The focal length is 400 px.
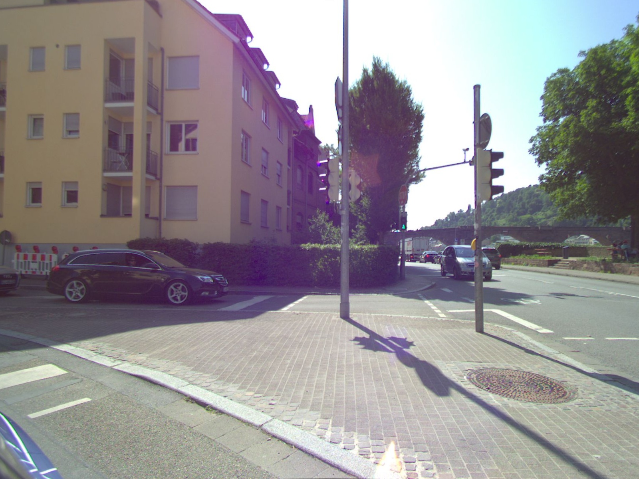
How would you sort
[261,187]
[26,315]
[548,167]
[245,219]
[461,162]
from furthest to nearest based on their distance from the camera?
[548,167], [261,187], [245,219], [461,162], [26,315]

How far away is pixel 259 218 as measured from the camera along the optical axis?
2118 centimetres

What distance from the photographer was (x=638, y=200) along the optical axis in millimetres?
27060

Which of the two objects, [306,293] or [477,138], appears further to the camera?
[306,293]

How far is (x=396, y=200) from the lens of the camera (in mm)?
19438

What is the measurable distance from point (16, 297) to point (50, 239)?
5160 mm

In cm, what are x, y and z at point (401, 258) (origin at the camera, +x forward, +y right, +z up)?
(1682, 352, -77)

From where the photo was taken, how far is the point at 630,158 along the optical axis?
26034 mm

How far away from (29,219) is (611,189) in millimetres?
33807

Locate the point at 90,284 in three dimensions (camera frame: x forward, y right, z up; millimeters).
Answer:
(10646, -5978, -1149)

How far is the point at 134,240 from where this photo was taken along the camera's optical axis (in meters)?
16.1

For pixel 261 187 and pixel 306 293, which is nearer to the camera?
pixel 306 293

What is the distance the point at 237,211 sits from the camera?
17.9 m

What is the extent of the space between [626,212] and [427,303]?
81.4 ft

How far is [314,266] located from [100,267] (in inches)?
280

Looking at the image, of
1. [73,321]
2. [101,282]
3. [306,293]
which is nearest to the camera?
[73,321]

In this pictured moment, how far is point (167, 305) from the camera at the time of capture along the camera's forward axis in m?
10.6

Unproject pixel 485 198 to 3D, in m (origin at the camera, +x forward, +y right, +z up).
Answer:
(6.49, 2.75, 0.66)

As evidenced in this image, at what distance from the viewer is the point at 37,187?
1701 centimetres

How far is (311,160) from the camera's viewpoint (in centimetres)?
3178

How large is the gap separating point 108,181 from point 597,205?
103ft

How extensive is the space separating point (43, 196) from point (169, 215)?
6.29 m

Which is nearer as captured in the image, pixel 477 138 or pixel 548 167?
pixel 477 138
